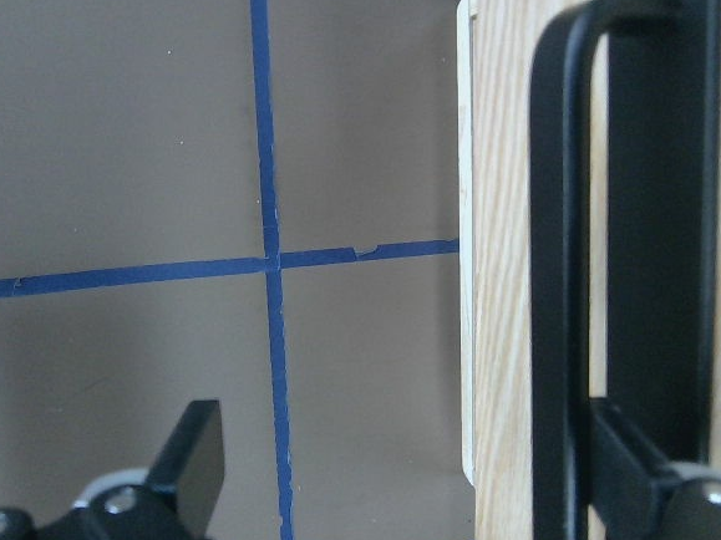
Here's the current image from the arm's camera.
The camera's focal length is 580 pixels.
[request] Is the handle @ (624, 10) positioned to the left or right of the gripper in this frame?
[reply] My answer: right.
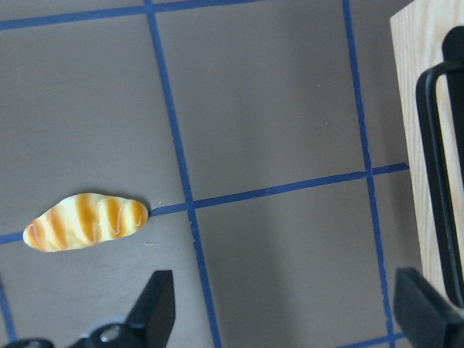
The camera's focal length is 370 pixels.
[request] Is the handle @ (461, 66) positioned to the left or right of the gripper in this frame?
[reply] My answer: right.
